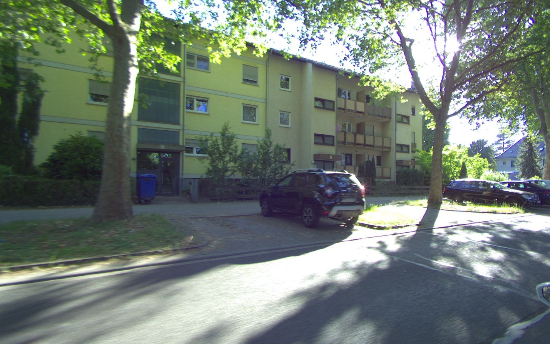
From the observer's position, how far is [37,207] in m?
10.0

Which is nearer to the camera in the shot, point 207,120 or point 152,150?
point 152,150

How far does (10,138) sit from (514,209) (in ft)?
70.3

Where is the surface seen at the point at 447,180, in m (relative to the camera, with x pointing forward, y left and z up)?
(28.57, -17.27, -0.59)

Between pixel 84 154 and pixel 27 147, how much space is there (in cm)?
280

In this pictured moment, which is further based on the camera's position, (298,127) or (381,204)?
(298,127)

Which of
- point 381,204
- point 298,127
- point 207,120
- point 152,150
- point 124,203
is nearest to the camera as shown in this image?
point 124,203

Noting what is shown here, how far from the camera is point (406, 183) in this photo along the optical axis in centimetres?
2349

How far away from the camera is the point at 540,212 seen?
12373 mm

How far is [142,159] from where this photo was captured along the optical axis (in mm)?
18225

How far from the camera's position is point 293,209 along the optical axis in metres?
8.90

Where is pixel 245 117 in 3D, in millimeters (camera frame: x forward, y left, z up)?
(20726, 2345, 4007)

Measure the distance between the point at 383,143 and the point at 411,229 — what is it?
65.7 ft

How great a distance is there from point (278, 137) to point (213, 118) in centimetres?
527

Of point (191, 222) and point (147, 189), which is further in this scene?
point (147, 189)

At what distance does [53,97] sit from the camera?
1482 centimetres

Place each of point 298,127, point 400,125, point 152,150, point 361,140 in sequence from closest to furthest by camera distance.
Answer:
point 152,150, point 298,127, point 361,140, point 400,125

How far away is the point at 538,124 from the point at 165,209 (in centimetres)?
2888

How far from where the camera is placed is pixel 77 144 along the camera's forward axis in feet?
38.1

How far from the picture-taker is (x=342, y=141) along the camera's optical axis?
26.6 metres

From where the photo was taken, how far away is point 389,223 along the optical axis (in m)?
8.50

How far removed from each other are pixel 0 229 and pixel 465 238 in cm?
1072

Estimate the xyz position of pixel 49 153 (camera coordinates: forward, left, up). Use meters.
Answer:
(12.90, 10.41, 0.90)
